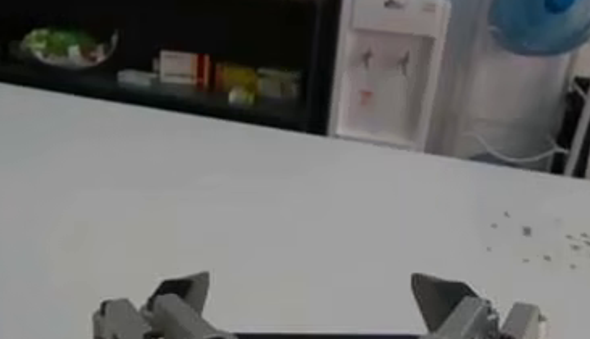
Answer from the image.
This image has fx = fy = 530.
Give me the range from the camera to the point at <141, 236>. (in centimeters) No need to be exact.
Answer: 43 cm
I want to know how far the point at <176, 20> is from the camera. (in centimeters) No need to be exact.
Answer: 193 cm
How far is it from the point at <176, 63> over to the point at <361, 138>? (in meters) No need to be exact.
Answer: 0.76 m
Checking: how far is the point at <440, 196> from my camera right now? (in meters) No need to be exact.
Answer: 0.54 m
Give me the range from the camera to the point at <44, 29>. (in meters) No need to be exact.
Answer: 1.88 m
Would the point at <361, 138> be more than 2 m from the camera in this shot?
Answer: no
